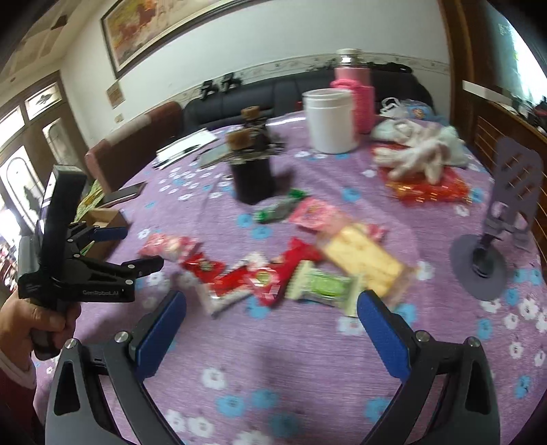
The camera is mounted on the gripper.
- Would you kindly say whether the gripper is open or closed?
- The gripper is open, with its two dark jaws spread apart.
- Please compute the straight-line distance between the green-white packet at pixel (x=325, y=285) and the spot at pixel (x=140, y=257). Use a full sentence.
- distance from the green-white packet at pixel (x=325, y=285) to the spot at pixel (x=140, y=257) is roughly 250 millimetres
- Could you check which is nearer to the camera, the spot at pixel (x=328, y=157) or the yellow cracker pack at pixel (x=362, y=257)? Use a full sentence.
- Between the spot at pixel (x=328, y=157) and the yellow cracker pack at pixel (x=362, y=257), the one closer to the camera is the yellow cracker pack at pixel (x=362, y=257).
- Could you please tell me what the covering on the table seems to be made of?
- Fabric or a cloth-like material
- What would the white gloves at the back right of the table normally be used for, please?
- Protecting the hands
- How far back from the lens is the spot at pixel (x=364, y=137)? Use a full sentence.
- Along the camera's viewing axis, the spot at pixel (x=364, y=137) is 353 millimetres out.
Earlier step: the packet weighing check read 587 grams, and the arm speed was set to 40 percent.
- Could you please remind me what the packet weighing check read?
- The packet weighing check read 587 grams.
- In terms of distance from the camera, by what margin does the spot at pixel (x=302, y=156) exceed the green-white packet at pixel (x=325, y=285)? Use a full sentence.
- Behind the green-white packet at pixel (x=325, y=285), at a greater camera distance, sits the spot at pixel (x=302, y=156), by 196 millimetres.
